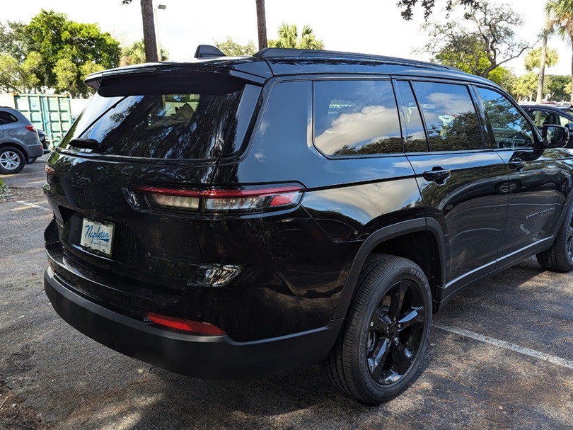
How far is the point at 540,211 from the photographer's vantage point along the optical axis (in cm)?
420

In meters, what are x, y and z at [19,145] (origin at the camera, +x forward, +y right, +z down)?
(13.19, -6.81, -1.76)

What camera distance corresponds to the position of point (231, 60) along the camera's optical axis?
7.77ft

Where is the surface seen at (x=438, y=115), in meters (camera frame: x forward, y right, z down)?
(3.22, 0.96, -0.63)

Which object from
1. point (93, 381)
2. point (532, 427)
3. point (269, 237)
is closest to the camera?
point (269, 237)

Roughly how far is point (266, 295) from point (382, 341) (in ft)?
3.13

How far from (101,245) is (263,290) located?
2.89 feet

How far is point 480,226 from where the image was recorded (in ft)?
11.2

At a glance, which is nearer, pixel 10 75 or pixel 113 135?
pixel 113 135

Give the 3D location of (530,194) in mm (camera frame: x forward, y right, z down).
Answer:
(3983, 1936, -162)

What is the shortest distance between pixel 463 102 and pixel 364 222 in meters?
1.62

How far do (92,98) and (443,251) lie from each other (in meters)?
2.26

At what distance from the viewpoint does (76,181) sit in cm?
257

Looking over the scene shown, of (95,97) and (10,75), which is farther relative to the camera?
(10,75)

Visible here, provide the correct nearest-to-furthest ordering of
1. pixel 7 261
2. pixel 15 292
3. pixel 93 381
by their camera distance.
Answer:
pixel 93 381, pixel 15 292, pixel 7 261

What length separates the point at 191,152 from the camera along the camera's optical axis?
2180 mm

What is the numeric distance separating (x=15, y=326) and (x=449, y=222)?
10.6ft

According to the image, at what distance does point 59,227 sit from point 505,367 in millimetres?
2829

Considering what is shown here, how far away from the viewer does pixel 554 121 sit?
974 cm

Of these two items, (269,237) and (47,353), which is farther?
(47,353)

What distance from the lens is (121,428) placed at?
2.61 metres

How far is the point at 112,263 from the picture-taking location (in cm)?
240

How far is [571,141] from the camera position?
31.7 feet
